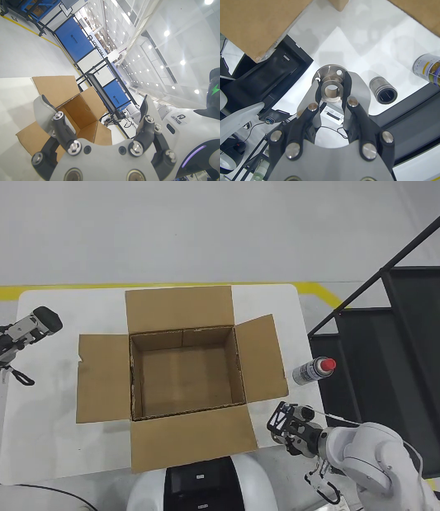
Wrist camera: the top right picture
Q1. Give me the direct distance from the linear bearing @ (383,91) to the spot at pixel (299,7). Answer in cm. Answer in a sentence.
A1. The vector from the linear bearing @ (383,91) to the spot at pixel (299,7) has a length of 23.1 centimetres.

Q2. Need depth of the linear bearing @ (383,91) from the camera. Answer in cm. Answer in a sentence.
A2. In this image, the depth of the linear bearing @ (383,91) is roughly 23.7 centimetres.

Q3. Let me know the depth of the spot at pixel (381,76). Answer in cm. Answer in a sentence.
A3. The distance from the camera to the spot at pixel (381,76) comes out to 28.9 centimetres.

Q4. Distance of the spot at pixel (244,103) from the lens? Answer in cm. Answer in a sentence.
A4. In this image, the depth of the spot at pixel (244,103) is roughly 52.5 centimetres.

